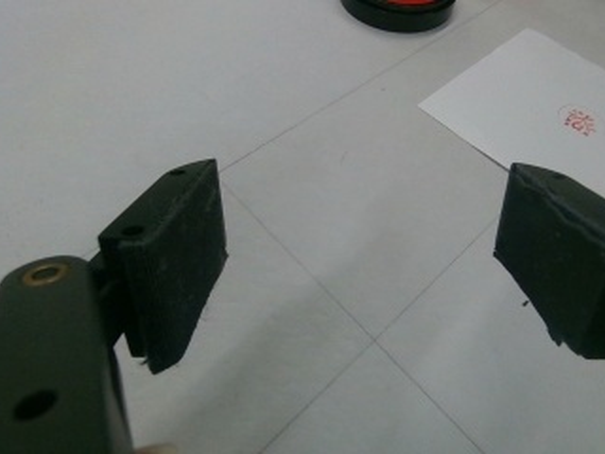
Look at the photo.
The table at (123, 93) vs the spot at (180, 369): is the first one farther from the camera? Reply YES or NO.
YES

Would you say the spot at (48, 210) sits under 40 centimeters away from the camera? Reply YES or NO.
YES

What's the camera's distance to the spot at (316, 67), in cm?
21.0 centimeters

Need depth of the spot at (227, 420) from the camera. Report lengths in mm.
126 millimeters

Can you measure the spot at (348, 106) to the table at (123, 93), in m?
0.105 meters

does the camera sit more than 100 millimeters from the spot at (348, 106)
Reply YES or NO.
YES

